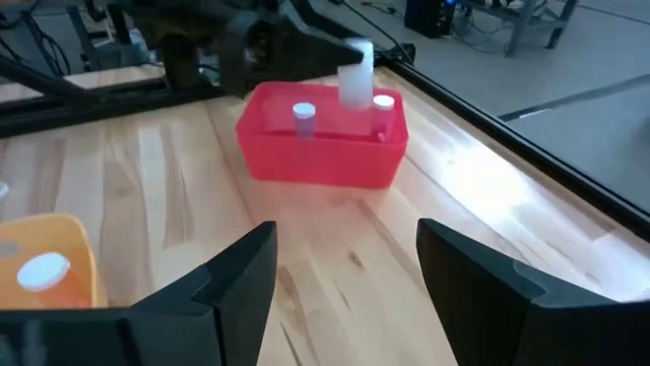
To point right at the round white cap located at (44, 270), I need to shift 20.0 cm to the left and 8.0 cm down.
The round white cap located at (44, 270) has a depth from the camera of 22.2 cm.
